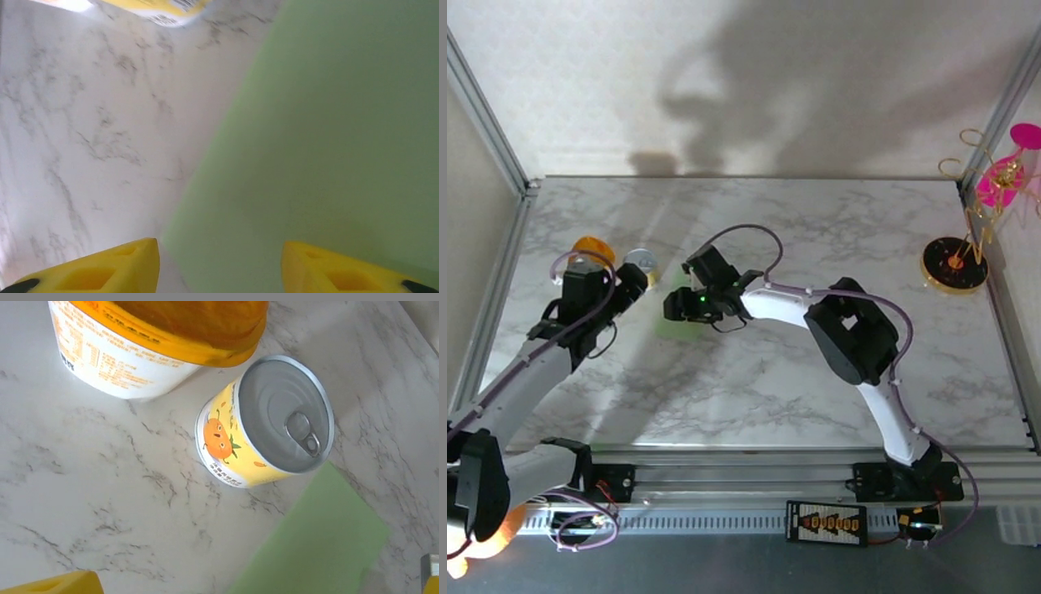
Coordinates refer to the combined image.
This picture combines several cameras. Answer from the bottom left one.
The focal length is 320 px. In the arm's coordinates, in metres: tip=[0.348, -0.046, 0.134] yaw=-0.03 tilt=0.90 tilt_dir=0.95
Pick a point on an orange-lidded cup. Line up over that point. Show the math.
Orange-lidded cup: pixel (154, 334)
Where the gripper would land: (146, 570)
Error right in the picture ≈ -0.032 m, after correcting for the viewing angle (in raw pixels, the point is right of the landing spot)
Error up in the picture ≈ 0.087 m
Picture right, in the arm's axes = (cos(yaw), sin(yaw)) = (cos(-0.03), sin(-0.03)) = (1.000, -0.030)
Picture up, in the arm's axes = (-sin(yaw), cos(yaw)) = (0.030, 1.000)
Move = error right × picture right + error up × picture up = -0.032 × (1.000, -0.030) + 0.087 × (0.030, 1.000) = (-0.029, 0.088) m
New position = tip + move = (0.348, -0.046) + (-0.029, 0.088) = (0.319, 0.042) m
Length of the move = √((-0.029)² + 0.088²) = 0.093 m
Lined up to begin with (within 0.02 m)? 0.093 ≥ 0.02, so no
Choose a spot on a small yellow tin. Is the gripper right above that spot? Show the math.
Small yellow tin: pixel (264, 420)
Where the gripper would land: (146, 570)
Error right in the picture ≈ 0.043 m
Error up in the picture ≈ 0.086 m
Picture right, in the arm's axes = (cos(yaw), sin(yaw)) = (cos(-0.03), sin(-0.03)) = (1.000, -0.030)
Picture up, in the arm's axes = (-sin(yaw), cos(yaw)) = (0.030, 1.000)
Move = error right × picture right + error up × picture up = 0.043 × (1.000, -0.030) + 0.086 × (0.030, 1.000) = (0.046, 0.085) m
New position = tip + move = (0.348, -0.046) + (0.046, 0.085) = (0.394, 0.039) m
Length of the move = √(0.046² + 0.085²) = 0.097 m
Lined up (within 0.02 m)? 0.097 ≥ 0.02, so no
